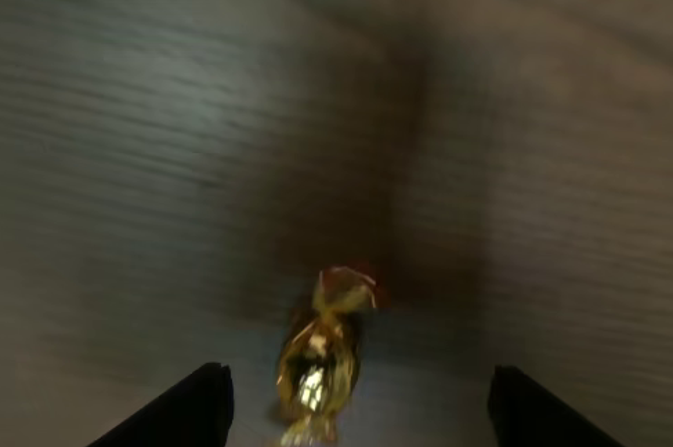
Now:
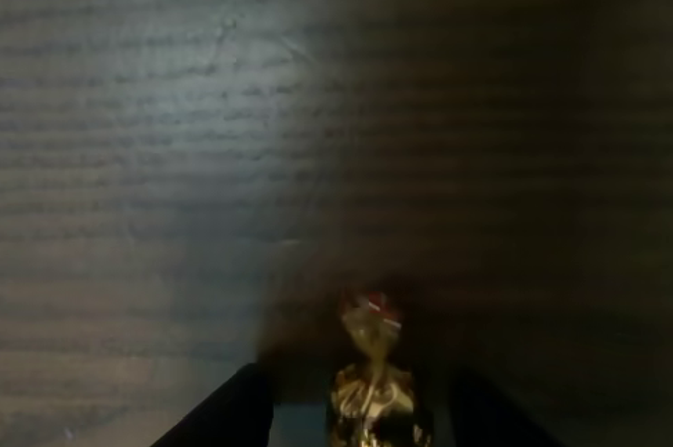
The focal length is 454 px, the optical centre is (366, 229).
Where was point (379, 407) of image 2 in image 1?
moved
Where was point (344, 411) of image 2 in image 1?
moved
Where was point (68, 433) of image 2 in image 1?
out of view
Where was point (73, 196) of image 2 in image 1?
out of view
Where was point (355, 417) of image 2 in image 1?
moved
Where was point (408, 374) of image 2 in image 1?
on the gripper
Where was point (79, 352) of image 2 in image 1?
out of view
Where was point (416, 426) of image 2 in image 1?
on the gripper
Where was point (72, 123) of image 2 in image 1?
out of view
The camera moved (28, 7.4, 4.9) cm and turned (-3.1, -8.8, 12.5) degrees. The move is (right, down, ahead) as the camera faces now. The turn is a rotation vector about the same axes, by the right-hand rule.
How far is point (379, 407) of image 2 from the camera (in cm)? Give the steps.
Match in image 1: it moved, so can't triangulate
Estimated depth ≈ 8.1 cm
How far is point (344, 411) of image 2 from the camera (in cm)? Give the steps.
Match in image 1: it moved, so can't triangulate
Estimated depth ≈ 8.2 cm
